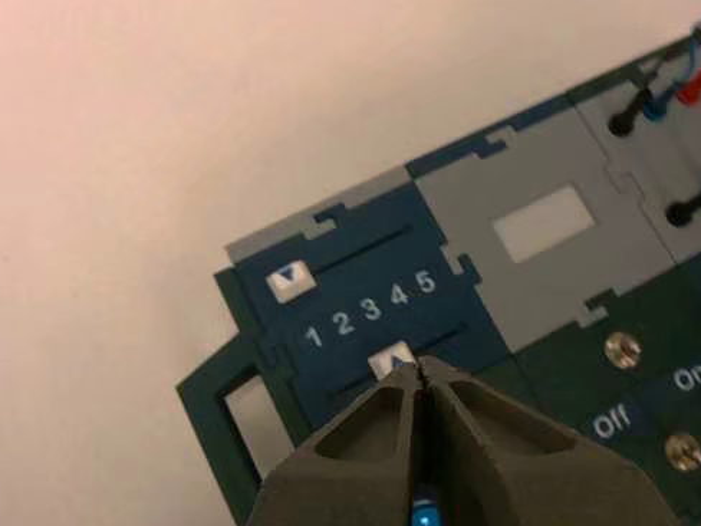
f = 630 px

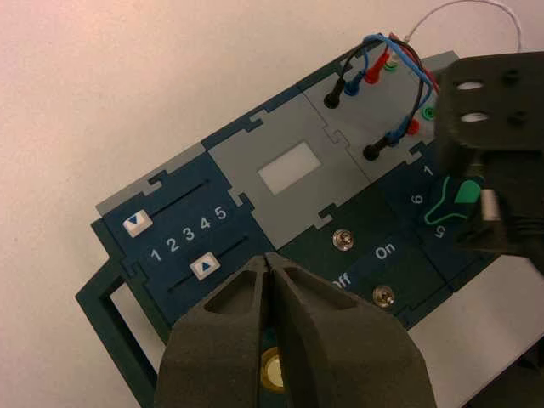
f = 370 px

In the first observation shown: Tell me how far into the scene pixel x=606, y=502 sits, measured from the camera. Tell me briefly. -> Close to 7.2cm.
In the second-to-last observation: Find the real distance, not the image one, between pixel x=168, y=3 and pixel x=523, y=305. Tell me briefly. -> I get 32.3cm.
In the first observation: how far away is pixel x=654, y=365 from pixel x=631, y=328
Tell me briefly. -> It's about 2.1cm.
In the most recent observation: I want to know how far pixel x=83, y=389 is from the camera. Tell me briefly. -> It's 32.4cm away.
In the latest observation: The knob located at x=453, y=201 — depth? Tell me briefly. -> 30.2cm.
